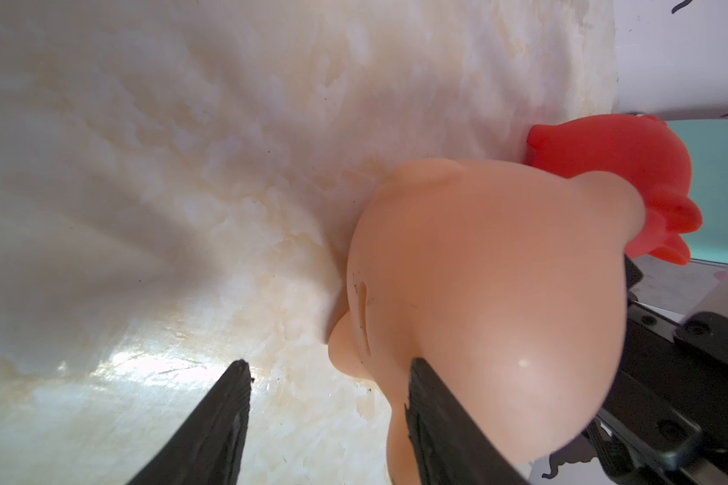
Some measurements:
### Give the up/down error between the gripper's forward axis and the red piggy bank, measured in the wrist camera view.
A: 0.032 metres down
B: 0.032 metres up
B

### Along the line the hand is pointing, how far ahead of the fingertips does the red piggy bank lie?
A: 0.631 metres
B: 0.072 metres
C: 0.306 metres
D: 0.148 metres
D

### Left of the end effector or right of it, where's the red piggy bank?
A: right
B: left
A

